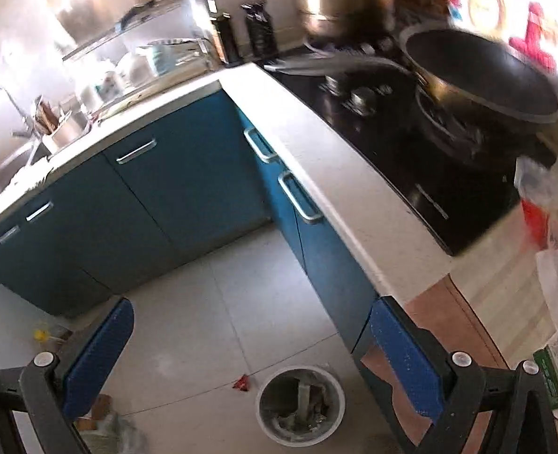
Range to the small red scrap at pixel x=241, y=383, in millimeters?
about 987 millimeters
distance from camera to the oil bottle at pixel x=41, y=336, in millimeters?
about 878 millimeters
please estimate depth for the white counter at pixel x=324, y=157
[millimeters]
about 479 millimeters
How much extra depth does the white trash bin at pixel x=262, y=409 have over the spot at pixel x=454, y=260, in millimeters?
about 405 millimeters
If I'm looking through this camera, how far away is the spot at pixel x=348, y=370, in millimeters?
about 953 millimeters
